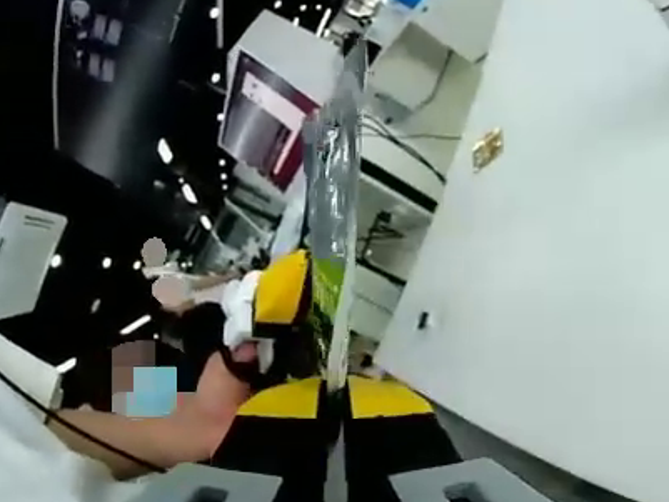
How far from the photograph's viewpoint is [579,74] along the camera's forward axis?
1.018 ft

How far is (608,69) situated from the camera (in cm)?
26.3

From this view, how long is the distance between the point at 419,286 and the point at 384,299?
4.913ft

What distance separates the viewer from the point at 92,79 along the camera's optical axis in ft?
1.875

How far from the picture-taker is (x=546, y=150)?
33.5cm

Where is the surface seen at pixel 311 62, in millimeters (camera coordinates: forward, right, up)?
(4093, -302, 2425)

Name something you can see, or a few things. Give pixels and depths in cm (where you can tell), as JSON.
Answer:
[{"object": "marker", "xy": [484, 149], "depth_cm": 46.9}, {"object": "monitor", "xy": [274, 115], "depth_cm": 65.8}, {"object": "thin clear-and-green sachet", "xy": [332, 207]}]

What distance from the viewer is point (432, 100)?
131.36 inches

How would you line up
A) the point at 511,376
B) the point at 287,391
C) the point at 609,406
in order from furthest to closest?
1. the point at 511,376
2. the point at 609,406
3. the point at 287,391

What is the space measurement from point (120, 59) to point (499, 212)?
72.5 cm

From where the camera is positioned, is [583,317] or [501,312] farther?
[501,312]

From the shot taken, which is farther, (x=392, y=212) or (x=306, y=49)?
(x=306, y=49)

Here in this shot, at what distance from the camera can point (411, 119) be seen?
12.315 ft

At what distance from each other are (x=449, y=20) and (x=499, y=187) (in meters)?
2.711

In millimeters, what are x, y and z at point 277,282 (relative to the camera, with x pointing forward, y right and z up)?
(184, -30, -17)

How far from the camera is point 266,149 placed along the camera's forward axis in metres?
0.765

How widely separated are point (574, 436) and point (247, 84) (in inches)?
28.08

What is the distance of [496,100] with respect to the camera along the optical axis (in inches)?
19.61
